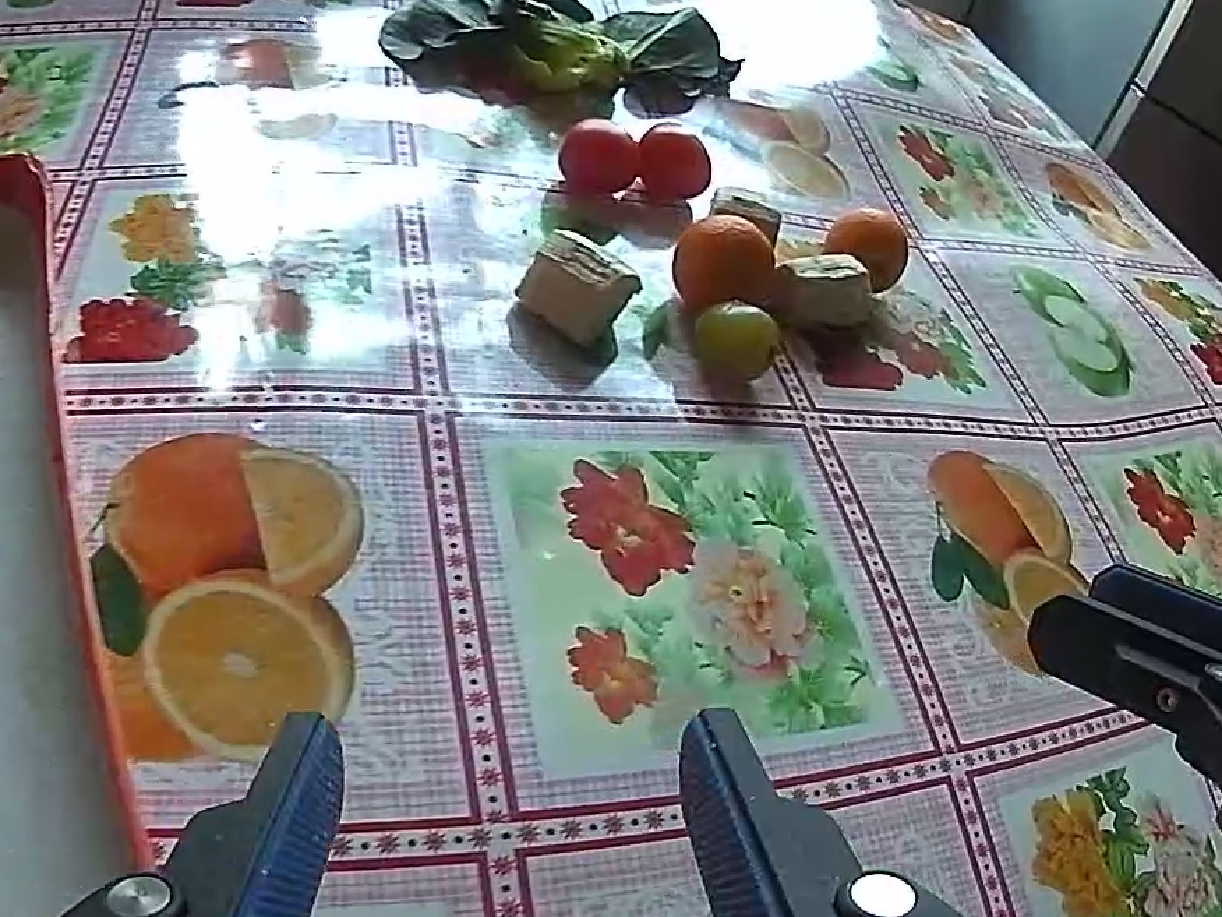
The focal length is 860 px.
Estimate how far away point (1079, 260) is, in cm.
38.1
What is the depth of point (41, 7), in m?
0.329
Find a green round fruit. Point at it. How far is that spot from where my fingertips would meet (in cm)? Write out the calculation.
Where the fingertips would meet: at (506, 732), depth ≈ 13.1 cm
Green round fruit: at (733, 338), depth ≈ 25.9 cm
Forward = object depth − fingertip depth = 25.9 − 13.1 = 12.8 cm
Right of the fingertips ≈ 7.1 cm
Down from the fingertips ≈ -8.8 cm
Total distance = √(forward² + right² + down²) = √(12.8² + 7.1² + (-8.8)²) = 17.1 cm
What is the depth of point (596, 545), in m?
0.222
